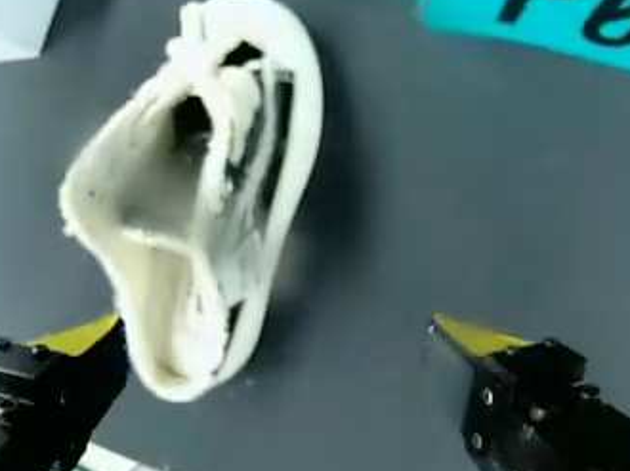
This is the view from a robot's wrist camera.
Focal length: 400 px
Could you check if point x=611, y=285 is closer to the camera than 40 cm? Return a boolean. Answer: True
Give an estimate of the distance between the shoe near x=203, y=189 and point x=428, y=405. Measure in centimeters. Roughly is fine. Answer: Roughly 20 cm.
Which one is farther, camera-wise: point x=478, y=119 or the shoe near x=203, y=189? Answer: Point x=478, y=119.
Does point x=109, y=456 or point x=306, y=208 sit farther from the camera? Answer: Point x=109, y=456.
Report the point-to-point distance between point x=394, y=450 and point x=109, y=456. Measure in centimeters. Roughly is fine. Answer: Roughly 126 cm.
